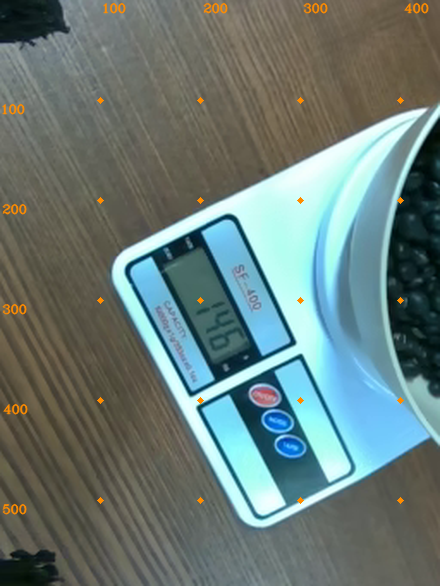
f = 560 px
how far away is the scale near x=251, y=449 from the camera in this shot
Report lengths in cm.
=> Approximately 26.4 centimeters
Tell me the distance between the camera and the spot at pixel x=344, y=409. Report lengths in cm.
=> Approximately 26.6 centimeters
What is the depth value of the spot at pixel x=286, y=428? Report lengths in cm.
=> Approximately 26.4 centimeters
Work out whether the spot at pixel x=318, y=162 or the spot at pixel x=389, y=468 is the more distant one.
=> The spot at pixel x=389, y=468
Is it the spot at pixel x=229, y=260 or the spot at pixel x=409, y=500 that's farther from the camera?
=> The spot at pixel x=409, y=500
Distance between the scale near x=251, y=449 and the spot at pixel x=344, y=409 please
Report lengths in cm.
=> Approximately 4.8 centimeters
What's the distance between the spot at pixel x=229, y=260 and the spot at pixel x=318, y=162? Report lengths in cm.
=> Approximately 6.1 centimeters
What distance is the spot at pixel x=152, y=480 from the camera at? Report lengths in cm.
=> Approximately 27.4 centimeters
